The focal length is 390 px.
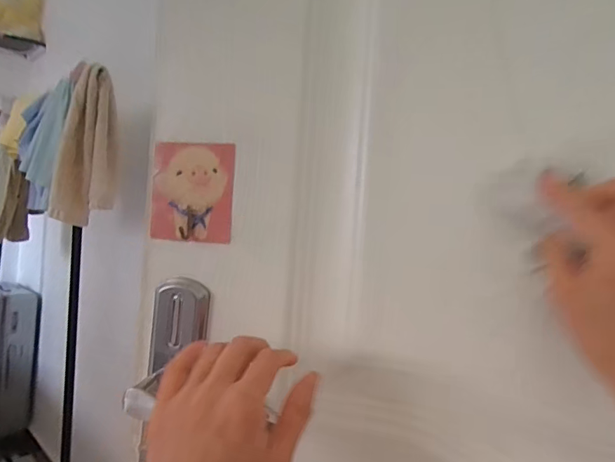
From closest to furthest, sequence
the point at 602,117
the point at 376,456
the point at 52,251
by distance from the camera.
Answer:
1. the point at 602,117
2. the point at 376,456
3. the point at 52,251

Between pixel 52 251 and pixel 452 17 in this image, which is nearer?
pixel 452 17

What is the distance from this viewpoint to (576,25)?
0.289 metres

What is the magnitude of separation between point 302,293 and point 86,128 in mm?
794

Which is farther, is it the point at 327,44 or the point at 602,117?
the point at 327,44

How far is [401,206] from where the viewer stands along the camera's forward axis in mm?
309

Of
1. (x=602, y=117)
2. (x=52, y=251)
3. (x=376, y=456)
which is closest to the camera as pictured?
(x=602, y=117)

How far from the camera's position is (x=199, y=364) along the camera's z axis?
0.860 ft

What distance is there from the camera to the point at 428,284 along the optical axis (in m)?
0.306

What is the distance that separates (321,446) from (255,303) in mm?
126

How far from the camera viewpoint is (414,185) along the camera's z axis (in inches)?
12.06

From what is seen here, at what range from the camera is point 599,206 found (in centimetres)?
23.2

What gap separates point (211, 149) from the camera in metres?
0.344

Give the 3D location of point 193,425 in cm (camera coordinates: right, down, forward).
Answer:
(-6.4, 10.9, 22.3)

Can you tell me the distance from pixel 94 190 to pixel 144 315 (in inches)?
28.46

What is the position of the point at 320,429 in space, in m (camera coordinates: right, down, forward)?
(0.011, 0.161, 0.319)

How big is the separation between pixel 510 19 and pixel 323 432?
13.91 inches

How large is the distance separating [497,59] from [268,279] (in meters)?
0.251

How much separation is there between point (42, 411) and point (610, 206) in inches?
87.56

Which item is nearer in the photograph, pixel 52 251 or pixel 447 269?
pixel 447 269

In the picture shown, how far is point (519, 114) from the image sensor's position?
0.944 ft

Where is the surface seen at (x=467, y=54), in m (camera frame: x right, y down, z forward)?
(0.124, -0.137, 0.302)

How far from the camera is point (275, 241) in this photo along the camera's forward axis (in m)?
0.334
